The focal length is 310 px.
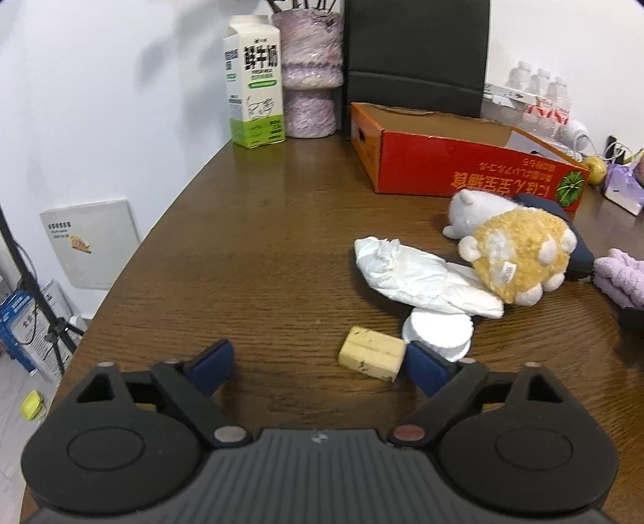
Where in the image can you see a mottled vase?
(310, 74)

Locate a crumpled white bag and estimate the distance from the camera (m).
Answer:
(420,279), 0.177 m

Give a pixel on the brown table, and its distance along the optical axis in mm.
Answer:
(261, 250), 239 mm

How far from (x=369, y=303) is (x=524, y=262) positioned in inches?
3.95

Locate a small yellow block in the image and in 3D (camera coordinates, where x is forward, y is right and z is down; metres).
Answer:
[371,359], at (0.144, 0.024, 0.048)

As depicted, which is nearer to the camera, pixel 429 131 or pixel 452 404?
pixel 452 404

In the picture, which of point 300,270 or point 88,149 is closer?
point 300,270

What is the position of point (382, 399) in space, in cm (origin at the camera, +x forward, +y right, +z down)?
(13.8, 3.0, 6.8)

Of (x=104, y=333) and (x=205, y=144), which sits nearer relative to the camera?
(x=104, y=333)

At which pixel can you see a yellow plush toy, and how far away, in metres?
[519,250], 0.148 metres

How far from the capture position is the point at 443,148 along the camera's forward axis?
288 mm

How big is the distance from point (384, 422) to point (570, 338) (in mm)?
152

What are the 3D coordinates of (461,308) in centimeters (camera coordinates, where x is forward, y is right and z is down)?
(15.9, 7.9, 2.6)

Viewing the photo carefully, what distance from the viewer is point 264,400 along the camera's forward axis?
13.8cm

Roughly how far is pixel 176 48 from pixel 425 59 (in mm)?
504

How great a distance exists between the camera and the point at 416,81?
0.449 meters

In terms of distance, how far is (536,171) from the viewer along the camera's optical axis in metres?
0.300

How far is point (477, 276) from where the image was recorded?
0.182 m

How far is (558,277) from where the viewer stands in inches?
6.95

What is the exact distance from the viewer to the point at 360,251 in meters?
0.205

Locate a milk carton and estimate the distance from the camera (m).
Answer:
(255, 82), 0.412 m

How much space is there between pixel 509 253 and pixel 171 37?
71.7 cm

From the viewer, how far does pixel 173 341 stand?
0.164 meters
